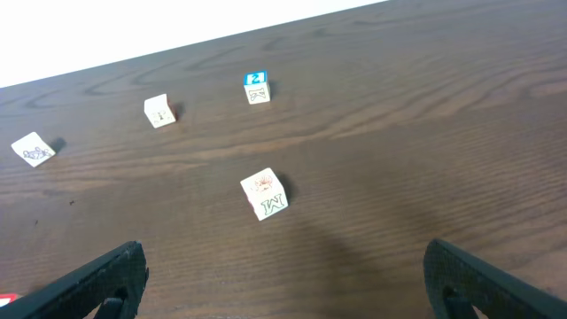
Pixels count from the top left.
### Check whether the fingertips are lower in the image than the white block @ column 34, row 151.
yes

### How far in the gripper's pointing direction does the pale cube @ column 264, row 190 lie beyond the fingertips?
approximately 14.6 cm

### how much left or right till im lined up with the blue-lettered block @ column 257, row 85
left: 3.3 cm

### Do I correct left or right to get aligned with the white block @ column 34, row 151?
left

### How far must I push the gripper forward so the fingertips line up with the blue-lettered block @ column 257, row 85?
approximately 30.4 cm

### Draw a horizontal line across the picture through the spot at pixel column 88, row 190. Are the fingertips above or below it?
below

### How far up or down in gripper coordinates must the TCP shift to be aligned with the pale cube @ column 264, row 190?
down: 6.0 cm

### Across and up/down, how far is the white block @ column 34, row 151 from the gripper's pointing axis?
left: 32.3 cm and down: 7.4 cm

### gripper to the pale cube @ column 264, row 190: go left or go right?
left

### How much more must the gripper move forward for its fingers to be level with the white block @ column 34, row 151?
approximately 26.6 cm

